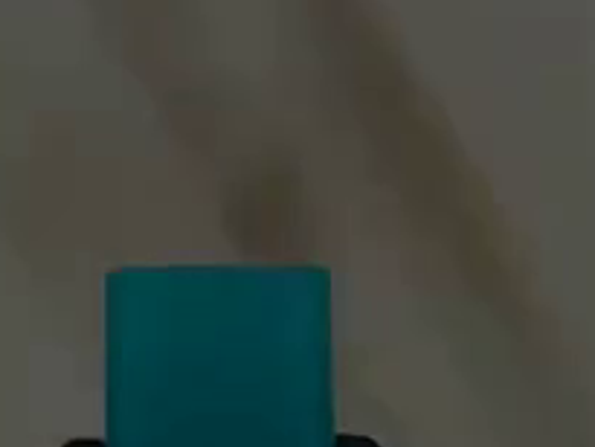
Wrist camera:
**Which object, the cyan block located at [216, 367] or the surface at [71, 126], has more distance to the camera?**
surface at [71, 126]

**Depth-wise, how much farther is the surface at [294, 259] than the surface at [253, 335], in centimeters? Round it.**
12

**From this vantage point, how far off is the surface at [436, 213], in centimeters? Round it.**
21

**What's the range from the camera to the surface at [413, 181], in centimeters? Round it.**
21

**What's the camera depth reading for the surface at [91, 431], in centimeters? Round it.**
21

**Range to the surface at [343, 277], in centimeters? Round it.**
21

